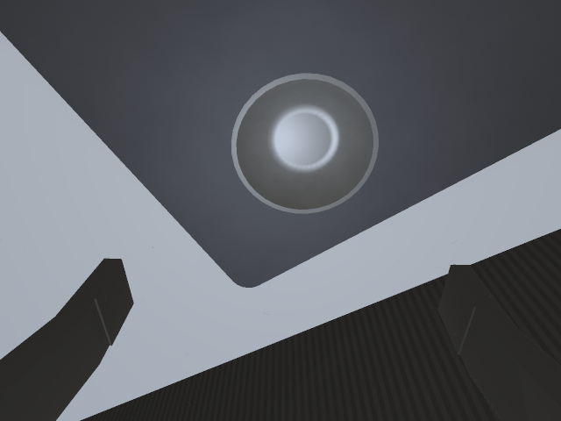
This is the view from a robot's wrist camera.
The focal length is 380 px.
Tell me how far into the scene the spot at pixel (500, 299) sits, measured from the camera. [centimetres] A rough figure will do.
50 cm
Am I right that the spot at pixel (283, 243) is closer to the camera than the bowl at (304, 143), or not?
no
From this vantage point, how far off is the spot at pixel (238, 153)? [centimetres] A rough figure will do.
23 cm
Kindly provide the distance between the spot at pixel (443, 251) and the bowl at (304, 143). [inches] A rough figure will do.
6 in
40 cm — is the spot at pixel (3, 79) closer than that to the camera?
yes
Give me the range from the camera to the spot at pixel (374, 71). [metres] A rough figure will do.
0.22 m
